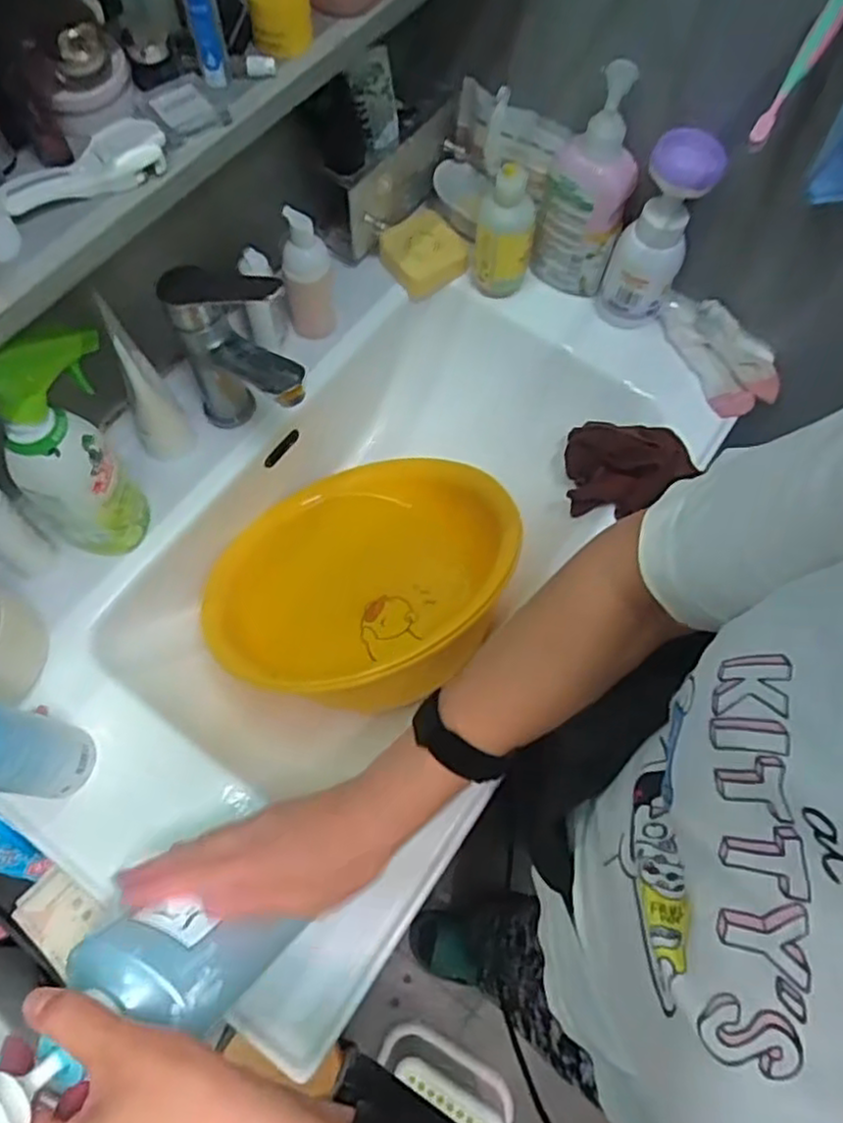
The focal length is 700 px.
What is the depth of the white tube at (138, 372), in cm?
63.4
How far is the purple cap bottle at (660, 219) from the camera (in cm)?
70.5
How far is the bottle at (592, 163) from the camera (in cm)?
71.9
